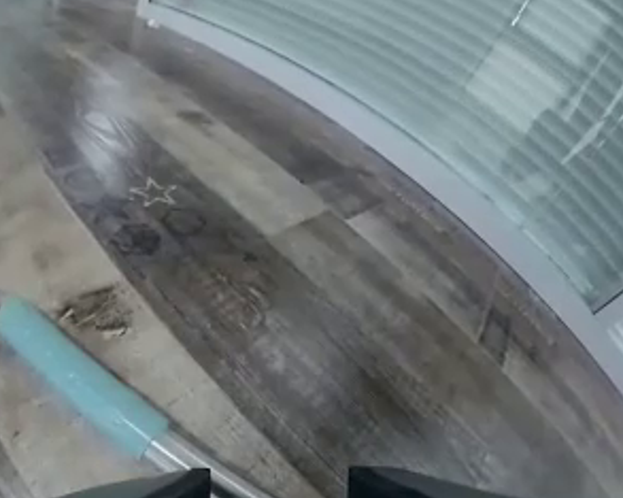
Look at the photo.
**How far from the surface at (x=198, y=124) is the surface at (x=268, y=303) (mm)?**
That's roughly 242 mm.

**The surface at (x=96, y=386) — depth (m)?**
About 0.111 m.

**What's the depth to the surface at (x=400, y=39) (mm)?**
Looks like 464 mm.

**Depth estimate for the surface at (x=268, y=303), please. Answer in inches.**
Its depth is about 8.0 in.

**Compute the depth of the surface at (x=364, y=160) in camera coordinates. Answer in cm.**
Its depth is about 45.9 cm.

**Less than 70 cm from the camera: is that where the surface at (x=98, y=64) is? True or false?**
true

